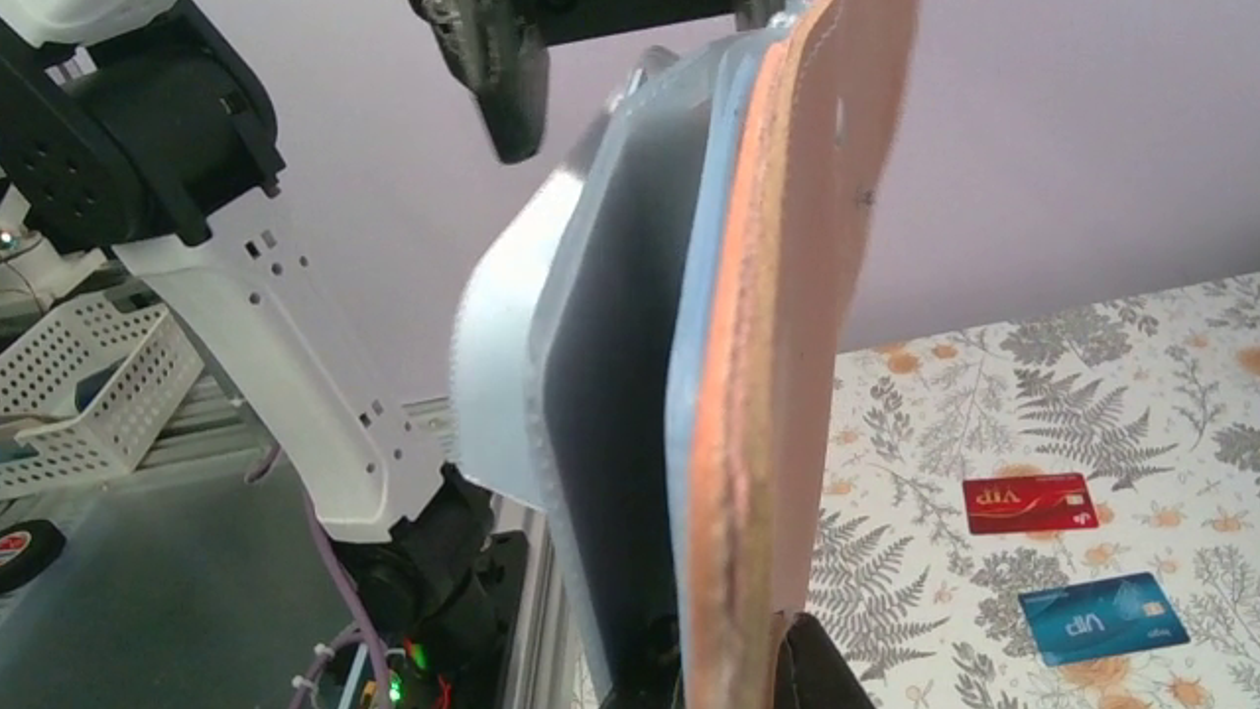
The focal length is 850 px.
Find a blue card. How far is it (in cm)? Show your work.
Pixel: (1105, 617)
Endpoints: (1031, 631), (1171, 606)
Size in the image = sqrt((1171 - 1031)**2 + (631 - 606)**2) = 142 px
Actual size ~ 8.6 cm
Distance from the camera = focal length * actual size / size in the image = 850 * 8.6 / 142 = 51.5 cm
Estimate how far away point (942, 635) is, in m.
0.526
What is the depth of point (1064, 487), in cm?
60.4
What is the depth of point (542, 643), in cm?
58.0
